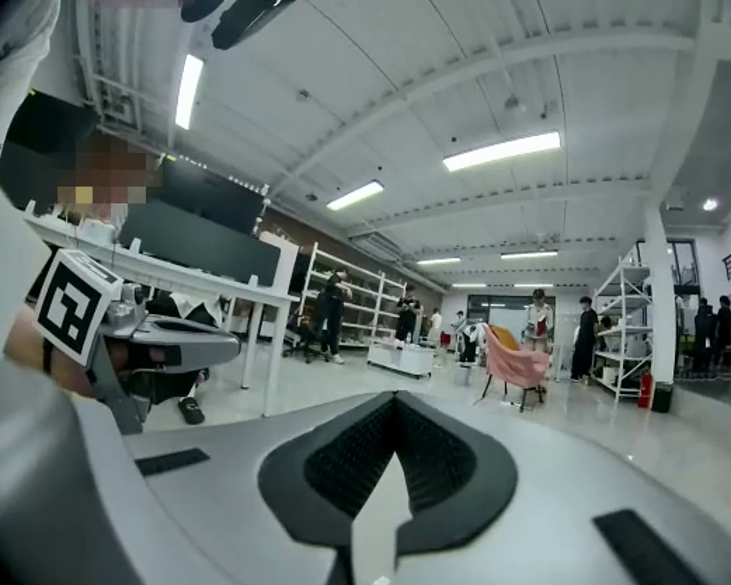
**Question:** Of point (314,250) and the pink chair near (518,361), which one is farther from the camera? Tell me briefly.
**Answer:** Point (314,250), by depth.

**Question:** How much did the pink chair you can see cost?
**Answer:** I can't tell what the pink chair cost just by looking at it.

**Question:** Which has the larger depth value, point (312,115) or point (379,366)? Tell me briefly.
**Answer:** Point (379,366), I'd say.

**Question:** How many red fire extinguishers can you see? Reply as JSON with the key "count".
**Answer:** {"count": 1}

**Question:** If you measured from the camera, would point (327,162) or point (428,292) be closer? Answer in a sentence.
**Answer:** Point (327,162) is closer to the camera.

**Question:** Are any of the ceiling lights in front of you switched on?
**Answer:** Yes, several long ceiling lights are lit.

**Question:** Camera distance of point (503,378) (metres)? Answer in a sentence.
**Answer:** I'd say 1.91 meters.

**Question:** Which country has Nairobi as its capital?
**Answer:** Kenya

